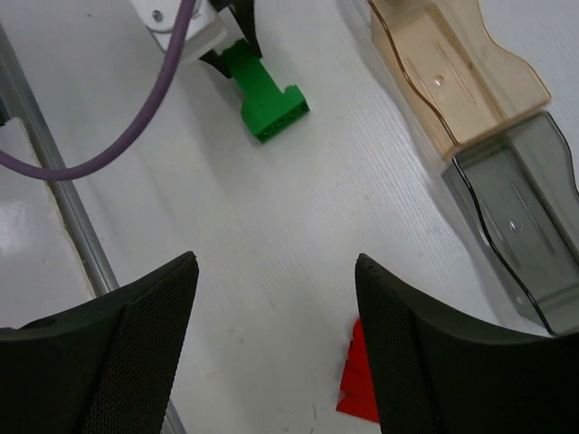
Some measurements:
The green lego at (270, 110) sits 0.244 meters from the gripper's fingertips.
